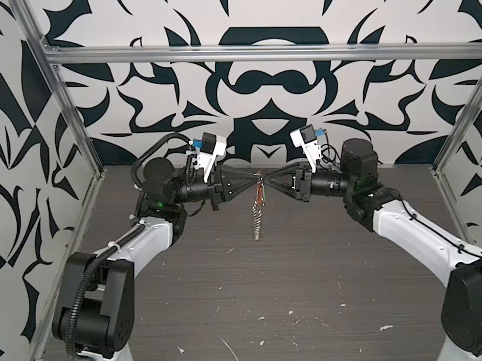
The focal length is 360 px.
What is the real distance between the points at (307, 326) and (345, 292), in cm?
14.2
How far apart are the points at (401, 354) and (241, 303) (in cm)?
40.2
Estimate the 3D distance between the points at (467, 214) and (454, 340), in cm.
77.1
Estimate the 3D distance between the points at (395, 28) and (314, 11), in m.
0.22
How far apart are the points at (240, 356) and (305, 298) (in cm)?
22.0
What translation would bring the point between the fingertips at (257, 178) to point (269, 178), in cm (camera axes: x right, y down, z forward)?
2.6, 0.0, -0.5
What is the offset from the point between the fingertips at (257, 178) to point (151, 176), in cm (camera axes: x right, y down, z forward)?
-19.6, 0.4, -9.2
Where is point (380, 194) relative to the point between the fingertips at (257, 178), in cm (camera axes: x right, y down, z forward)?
22.9, 3.6, -8.7
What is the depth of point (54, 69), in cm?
97.9
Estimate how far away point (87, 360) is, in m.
0.52
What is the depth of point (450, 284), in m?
0.50
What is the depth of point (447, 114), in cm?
112.7
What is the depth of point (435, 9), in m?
0.90
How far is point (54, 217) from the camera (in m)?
1.03
